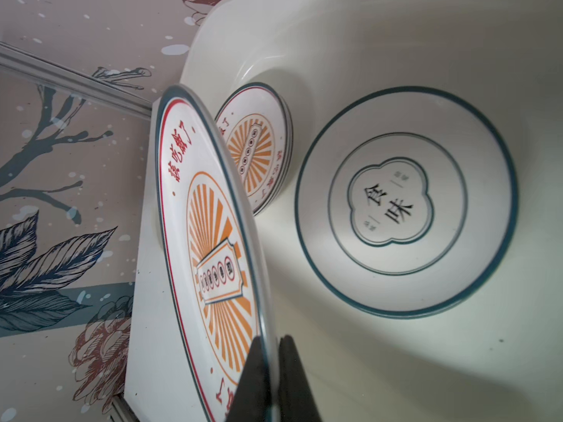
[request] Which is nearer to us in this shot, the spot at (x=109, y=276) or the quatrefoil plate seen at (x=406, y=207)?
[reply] quatrefoil plate seen at (x=406, y=207)
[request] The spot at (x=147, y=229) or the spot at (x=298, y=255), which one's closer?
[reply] spot at (x=298, y=255)
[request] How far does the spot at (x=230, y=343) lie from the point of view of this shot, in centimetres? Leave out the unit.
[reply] 15.1
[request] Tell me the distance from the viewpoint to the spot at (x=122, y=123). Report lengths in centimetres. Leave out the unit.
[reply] 68.9
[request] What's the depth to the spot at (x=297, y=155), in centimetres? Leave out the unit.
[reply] 31.7
